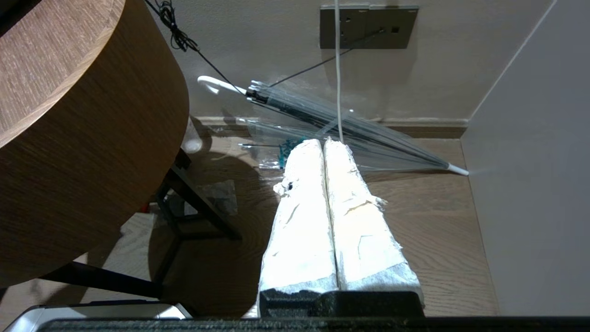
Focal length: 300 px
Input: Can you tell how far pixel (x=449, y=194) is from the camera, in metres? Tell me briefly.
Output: Measured from the camera, pixel (x=449, y=194) is 0.764 metres away.
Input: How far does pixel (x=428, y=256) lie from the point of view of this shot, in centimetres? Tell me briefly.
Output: In camera coordinates, pixel (x=428, y=256) has a depth of 70.7 centimetres.
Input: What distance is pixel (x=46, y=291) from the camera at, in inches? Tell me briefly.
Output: Seen from the camera, pixel (x=46, y=291) lies at a depth of 28.5 inches.
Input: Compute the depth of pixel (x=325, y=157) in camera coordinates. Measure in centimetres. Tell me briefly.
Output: Pixel (x=325, y=157) lies at roughly 11.2 centimetres from the camera.
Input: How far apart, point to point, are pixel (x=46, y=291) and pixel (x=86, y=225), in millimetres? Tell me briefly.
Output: The direct distance between pixel (x=46, y=291) and pixel (x=86, y=225) works out to 646 millimetres.
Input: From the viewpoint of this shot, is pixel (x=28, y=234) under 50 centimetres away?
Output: yes
